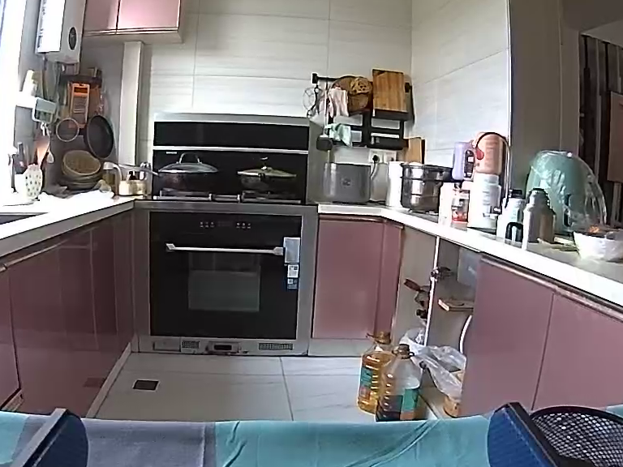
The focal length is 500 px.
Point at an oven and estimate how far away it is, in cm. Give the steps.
Pixel: (225, 277)
Edge pixels: (224, 353), (228, 201)
Size in the image = √((228 - 224)² + (353 - 201)²) = 152 px
Physical size ≈ 75.3 cm
Depth = focal length × physical size / size in the image = 500 × 75.3 / 152 = 247.7 cm
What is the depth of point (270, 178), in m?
2.48
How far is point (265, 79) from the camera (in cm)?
275.3
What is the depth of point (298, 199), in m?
2.52
